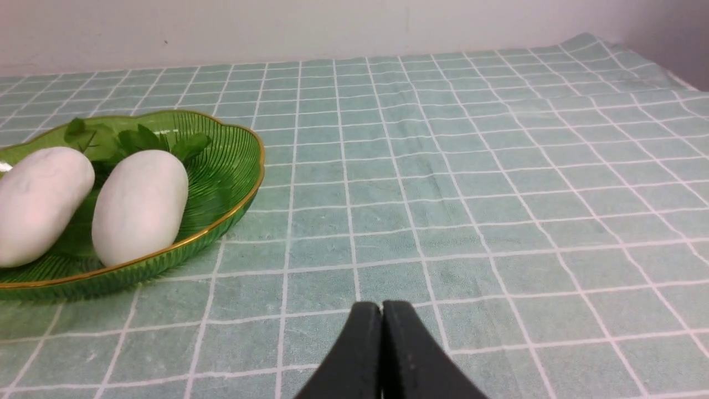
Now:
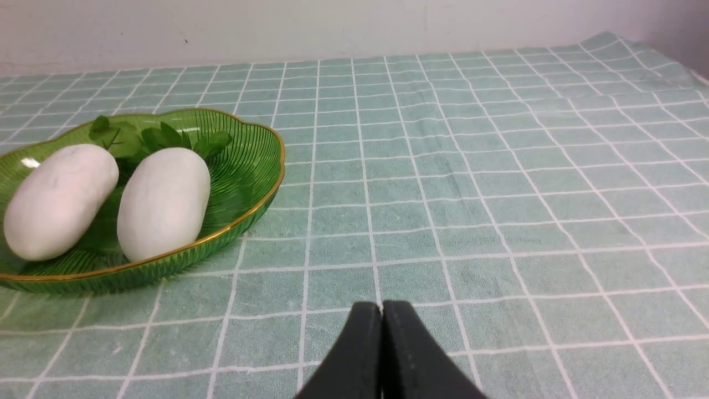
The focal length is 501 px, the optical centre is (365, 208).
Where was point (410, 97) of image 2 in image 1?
[391, 98]
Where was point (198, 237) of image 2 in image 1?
[175, 241]
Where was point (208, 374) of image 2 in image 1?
[185, 381]
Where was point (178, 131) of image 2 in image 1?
[156, 133]
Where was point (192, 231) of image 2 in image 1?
[169, 234]
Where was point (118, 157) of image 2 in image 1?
[94, 160]
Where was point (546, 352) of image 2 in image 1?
[524, 351]
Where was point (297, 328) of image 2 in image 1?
[276, 332]
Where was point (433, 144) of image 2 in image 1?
[415, 145]
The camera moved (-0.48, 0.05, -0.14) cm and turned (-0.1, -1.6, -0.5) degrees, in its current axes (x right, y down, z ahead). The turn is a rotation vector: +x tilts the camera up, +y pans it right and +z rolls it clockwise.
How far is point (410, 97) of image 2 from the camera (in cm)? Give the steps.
Same point in image 1: (391, 98)
Lens distortion: small
With the camera's turn undone = (391, 98) rotated by (0.1, 1.6, 0.5) degrees = (406, 97)
Shift in x = 406 - 410 = -4 px, too small to triangulate
Estimated depth ≈ 60.3 cm
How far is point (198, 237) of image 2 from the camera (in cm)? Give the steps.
Same point in image 1: (175, 241)
Lens distortion: small
With the camera's turn undone = (175, 241) rotated by (0.1, 1.6, 0.5) degrees = (191, 238)
Shift in x = 191 - 198 = -7 px, too small to triangulate
Estimated depth ≈ 38.0 cm
